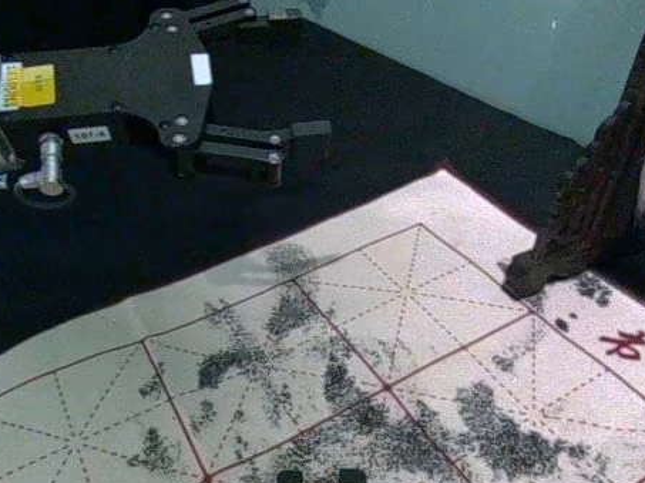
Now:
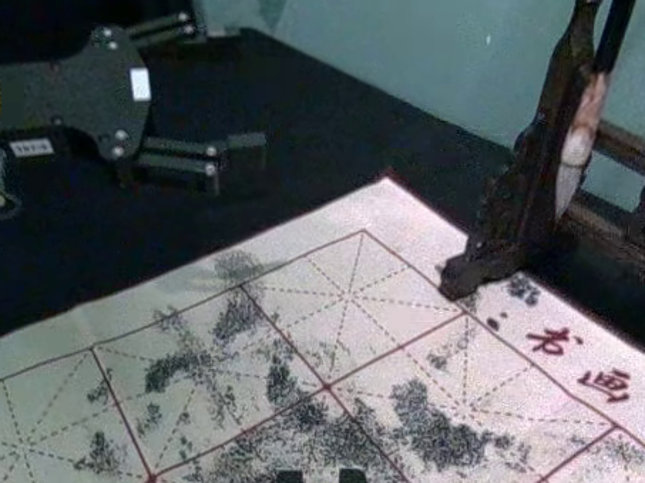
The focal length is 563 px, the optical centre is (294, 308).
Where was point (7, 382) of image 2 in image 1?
[59, 374]
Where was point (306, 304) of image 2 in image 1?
[363, 299]
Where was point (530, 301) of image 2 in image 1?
[601, 301]
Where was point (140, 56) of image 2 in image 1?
[200, 39]
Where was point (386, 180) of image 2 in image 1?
[443, 172]
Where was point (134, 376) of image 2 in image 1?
[187, 371]
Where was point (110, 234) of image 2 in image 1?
[159, 224]
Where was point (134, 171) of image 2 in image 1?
[195, 159]
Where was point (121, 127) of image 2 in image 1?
[182, 113]
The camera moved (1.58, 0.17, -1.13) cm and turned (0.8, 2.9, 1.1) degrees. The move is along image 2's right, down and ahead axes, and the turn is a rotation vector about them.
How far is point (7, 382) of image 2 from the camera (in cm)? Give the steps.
In image 1: (59, 374)
Lens distortion: small
Without the rotation = (59, 374) rotated by (-0.8, -2.9, -1.1) degrees = (26, 388)
Shift in x = 26 - 7 = 19 px
Pixels from centre = 26 - 294 = -268 px
Depth = (focal length · move right - pixels from centre · move ahead) / shift = (563 · 1.58 - (-268) · (-1.13)) / 19 = (889.54 - 302.84) / 19 = 586.7 / 19 = 30.9 cm
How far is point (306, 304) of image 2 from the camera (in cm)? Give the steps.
In image 1: (363, 299)
Lens distortion: small
Without the rotation = (363, 299) rotated by (-0.8, -2.9, -1.1) degrees = (334, 306)
Shift in x = 334 - 306 = 28 px
Pixels from centre = 334 - 294 = 40 px
Depth = (focal length · move right - pixels from centre · move ahead) / shift = (563 · 1.58 - 40 · (-1.13)) / 28 = (889.54 - (-45.2)) / 28 = 934.74 / 28 = 33.4 cm
